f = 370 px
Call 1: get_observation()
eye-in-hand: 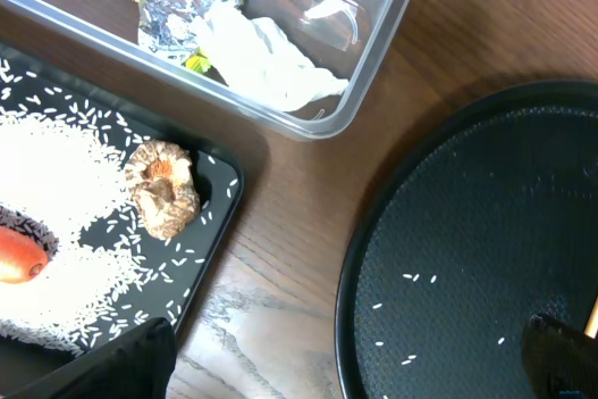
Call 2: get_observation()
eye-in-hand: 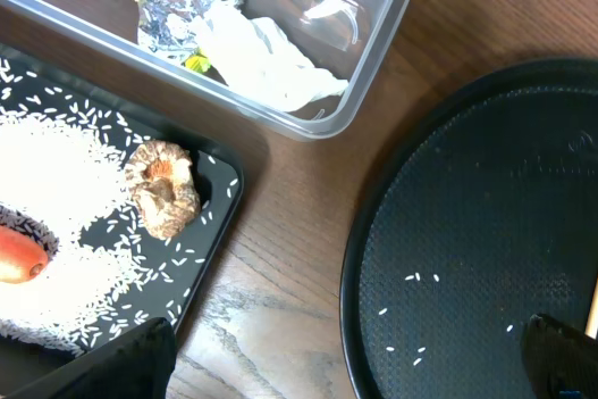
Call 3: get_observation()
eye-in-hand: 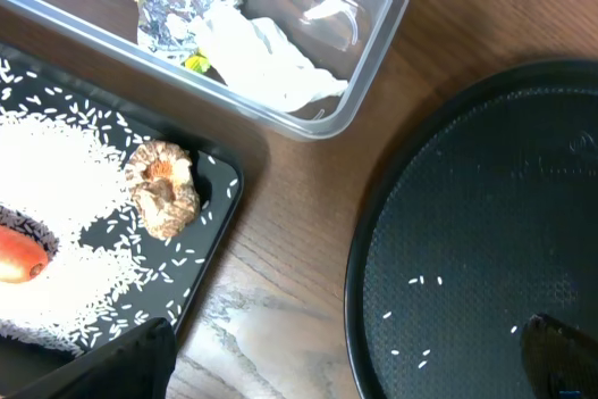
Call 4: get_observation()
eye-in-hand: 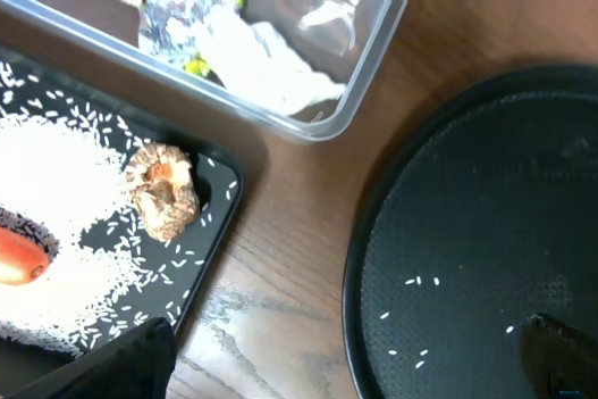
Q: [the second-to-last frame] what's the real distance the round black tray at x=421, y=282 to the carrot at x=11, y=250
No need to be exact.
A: 11 inches
